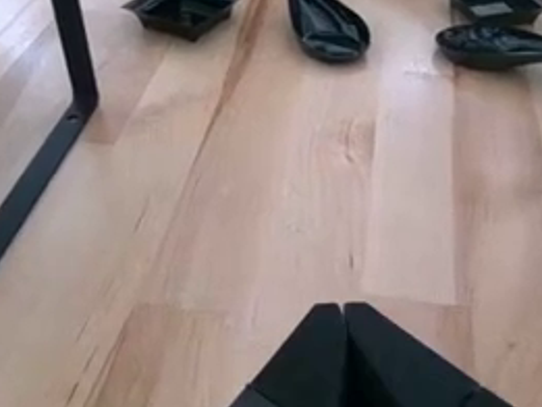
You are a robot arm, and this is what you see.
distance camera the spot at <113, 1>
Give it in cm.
50.8
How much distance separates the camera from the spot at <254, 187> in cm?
34.2
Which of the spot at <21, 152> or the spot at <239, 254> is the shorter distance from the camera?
spot at <239, 254>
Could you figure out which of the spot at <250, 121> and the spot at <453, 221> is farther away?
spot at <250, 121>
